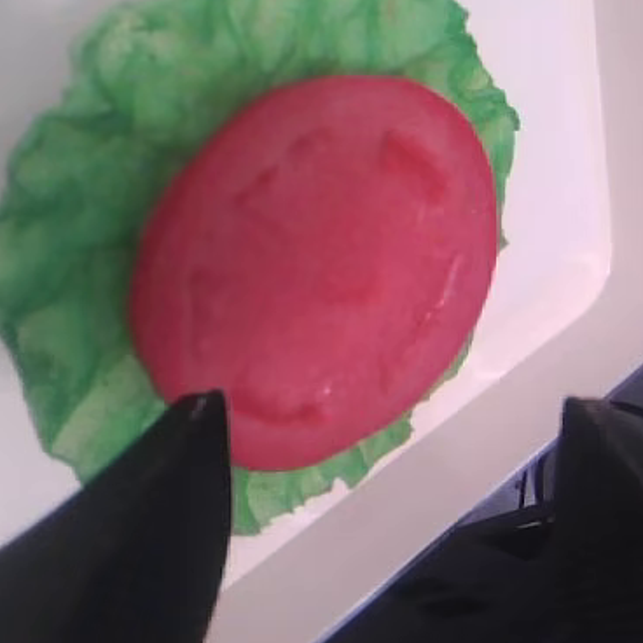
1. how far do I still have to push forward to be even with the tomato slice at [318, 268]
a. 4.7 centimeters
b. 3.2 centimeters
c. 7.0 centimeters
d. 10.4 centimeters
a
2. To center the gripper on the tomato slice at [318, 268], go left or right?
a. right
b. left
b
